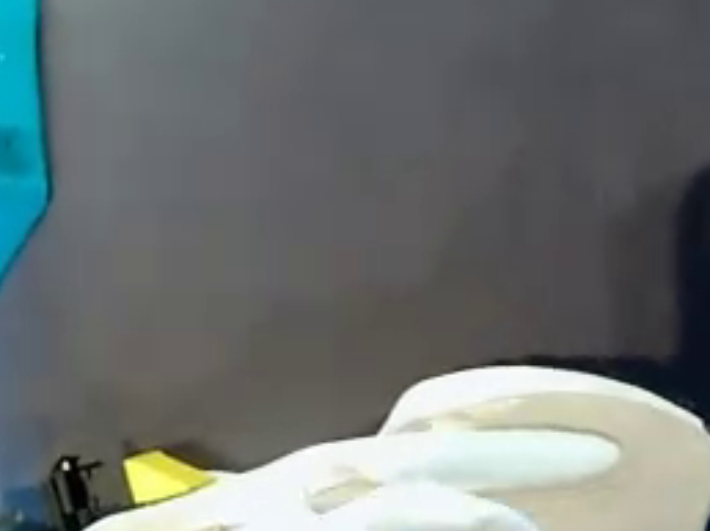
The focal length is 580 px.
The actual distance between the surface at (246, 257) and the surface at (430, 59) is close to 0.116 metres.
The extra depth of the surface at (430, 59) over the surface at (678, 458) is 0.080 metres.
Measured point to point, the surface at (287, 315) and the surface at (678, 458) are 0.165 metres apart.
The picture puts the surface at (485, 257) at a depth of 0.198 metres.
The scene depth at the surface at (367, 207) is 0.224 metres.
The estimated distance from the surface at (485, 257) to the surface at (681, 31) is 0.105 metres.
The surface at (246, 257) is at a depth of 0.259 metres.
